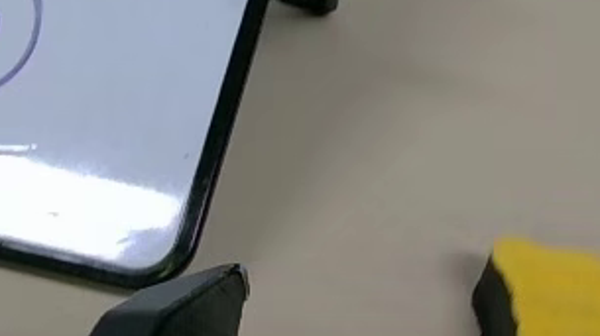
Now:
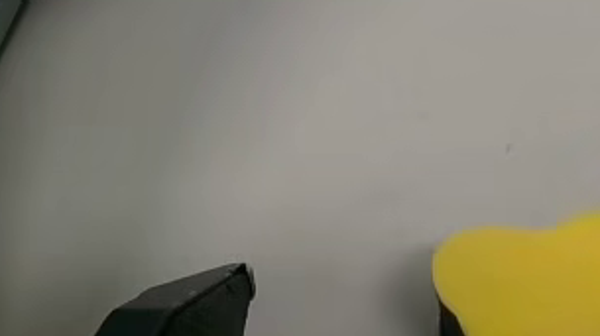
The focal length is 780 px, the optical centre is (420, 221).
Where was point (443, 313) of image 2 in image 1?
[490, 272]
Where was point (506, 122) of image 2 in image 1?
[519, 198]
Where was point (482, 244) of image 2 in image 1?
[518, 243]
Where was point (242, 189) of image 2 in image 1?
[361, 184]
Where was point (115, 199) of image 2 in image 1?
[280, 164]
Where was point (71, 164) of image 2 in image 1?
[251, 135]
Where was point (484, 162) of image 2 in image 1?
[505, 215]
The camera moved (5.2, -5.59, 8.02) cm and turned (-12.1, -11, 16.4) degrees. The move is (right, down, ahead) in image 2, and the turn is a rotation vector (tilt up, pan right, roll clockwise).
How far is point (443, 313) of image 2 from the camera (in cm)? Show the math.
Same point in image 1: (490, 272)
Lens distortion: small
Without the rotation = (490, 272) rotated by (12.1, 11, -16.4) degrees = (634, 62)
Disparity in y = 62 - 313 = -251 px
Pixels from centre = 62 - 221 = -159 px
Depth = (focal length * move down - pixels from centre * move ahead) / disparity = (780 * (-5.59) - (-159) * 8.02) / (-251) = (-4360.2 - (-1275.18)) / (-251) = -3085.02 / (-251) = 12.3 cm
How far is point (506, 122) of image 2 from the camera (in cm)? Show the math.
Same point in image 1: (519, 198)
Lens distortion: small
Without the rotation = (519, 198) rotated by (12.1, 11, -16.4) degrees = (645, -26)
Disparity in y = -26 - 122 = -148 px
Pixels from centre = -26 - 221 = -247 px
Depth = (focal length * move down - pixels from centre * move ahead) / disparity = (780 * (-5.59) - (-247) * 8.02) / (-148) = (-4360.2 - (-1980.94)) / (-148) = -2379.26 / (-148) = 16.1 cm
